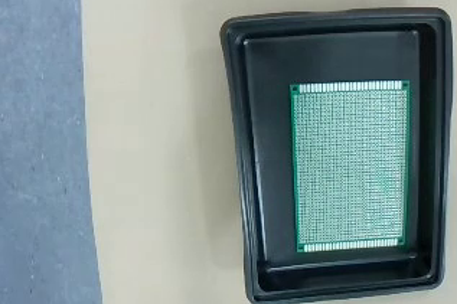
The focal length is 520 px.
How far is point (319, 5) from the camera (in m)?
0.31
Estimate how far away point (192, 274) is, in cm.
38.4
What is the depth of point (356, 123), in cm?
33.8
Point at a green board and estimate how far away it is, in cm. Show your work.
Location: (351, 127)
Endpoints: (293, 168), (408, 163)
Apparent size = √((408 − 293)² + (168 − 163)²) = 115 px
True size ≈ 8.1 cm
Depth = focal length × true size / apparent size = 520 × 8.1 / 115 = 36.6 cm
